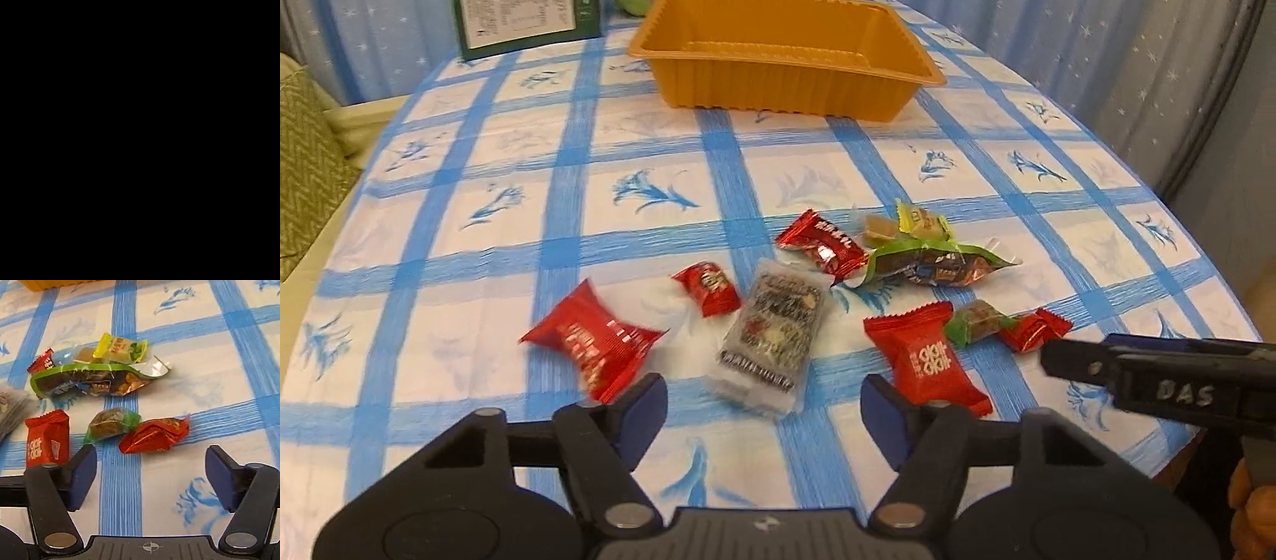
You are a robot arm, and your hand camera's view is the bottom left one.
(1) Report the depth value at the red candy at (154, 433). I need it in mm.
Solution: The camera is 197 mm from the red candy at (154, 433).
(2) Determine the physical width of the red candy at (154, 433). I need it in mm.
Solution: Looks like 22 mm.
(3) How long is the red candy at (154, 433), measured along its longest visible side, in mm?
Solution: Roughly 45 mm.
